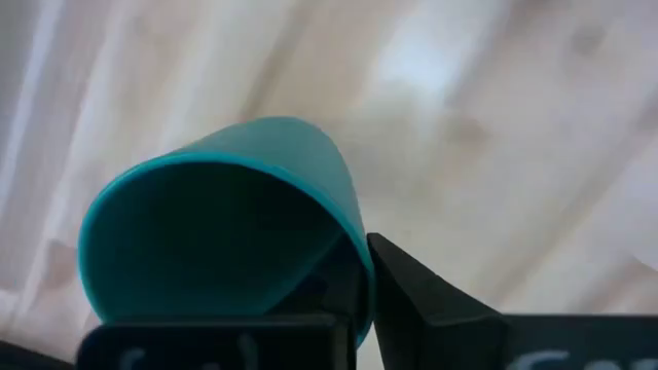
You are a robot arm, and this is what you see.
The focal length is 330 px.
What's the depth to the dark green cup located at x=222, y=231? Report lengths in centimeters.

14.7

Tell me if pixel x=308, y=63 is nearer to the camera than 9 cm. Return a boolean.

False

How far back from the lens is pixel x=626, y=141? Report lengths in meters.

0.202

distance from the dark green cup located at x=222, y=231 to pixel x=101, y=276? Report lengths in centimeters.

6.1

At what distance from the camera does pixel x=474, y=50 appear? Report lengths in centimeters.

18.1

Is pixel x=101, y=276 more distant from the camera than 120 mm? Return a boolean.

False

